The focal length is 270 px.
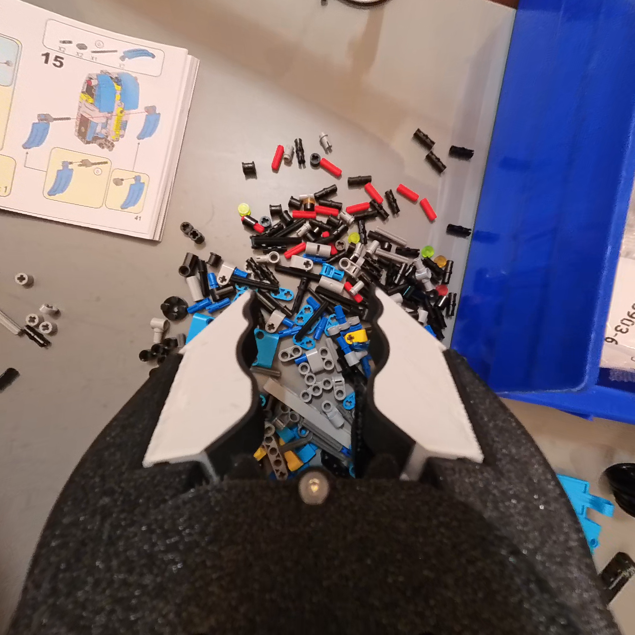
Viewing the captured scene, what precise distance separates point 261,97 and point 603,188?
0.195 meters

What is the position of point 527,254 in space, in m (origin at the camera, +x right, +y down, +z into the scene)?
(0.099, -0.030, 0.126)

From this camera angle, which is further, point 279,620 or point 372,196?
point 372,196

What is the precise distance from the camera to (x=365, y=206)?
7.12 inches

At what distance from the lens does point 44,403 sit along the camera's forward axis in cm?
16.9

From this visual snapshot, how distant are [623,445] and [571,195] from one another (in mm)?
204

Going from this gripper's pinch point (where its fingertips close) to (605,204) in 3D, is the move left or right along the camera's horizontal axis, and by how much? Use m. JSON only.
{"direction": "right", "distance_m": 0.099}

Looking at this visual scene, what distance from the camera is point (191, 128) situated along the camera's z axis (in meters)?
0.179

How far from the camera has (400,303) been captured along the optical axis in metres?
0.180

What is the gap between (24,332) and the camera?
167 mm

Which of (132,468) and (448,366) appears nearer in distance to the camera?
(132,468)

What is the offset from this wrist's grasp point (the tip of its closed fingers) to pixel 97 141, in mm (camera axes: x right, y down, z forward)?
(-141, -98, 20)

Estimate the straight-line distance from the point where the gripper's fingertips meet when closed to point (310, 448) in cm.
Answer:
10.2

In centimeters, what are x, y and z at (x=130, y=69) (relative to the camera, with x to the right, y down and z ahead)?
(-12.2, -16.2, 17.4)

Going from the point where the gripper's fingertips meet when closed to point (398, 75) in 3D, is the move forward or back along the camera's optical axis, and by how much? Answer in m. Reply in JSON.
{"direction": "forward", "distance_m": 0.036}

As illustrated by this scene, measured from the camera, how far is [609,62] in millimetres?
102

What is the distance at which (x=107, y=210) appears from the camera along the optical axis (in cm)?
17.1

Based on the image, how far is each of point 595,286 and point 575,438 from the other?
0.555ft

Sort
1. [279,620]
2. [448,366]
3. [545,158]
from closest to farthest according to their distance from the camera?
[279,620]
[448,366]
[545,158]

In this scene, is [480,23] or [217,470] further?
[480,23]

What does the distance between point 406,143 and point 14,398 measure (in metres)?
0.309

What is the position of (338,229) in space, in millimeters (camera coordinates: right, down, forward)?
(14, -59, 177)

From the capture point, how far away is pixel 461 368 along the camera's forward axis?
0.274 feet

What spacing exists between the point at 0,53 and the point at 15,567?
317 millimetres

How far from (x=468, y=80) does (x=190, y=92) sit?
19.5cm

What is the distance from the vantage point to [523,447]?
0.062 m

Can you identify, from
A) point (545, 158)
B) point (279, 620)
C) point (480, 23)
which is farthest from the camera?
point (480, 23)
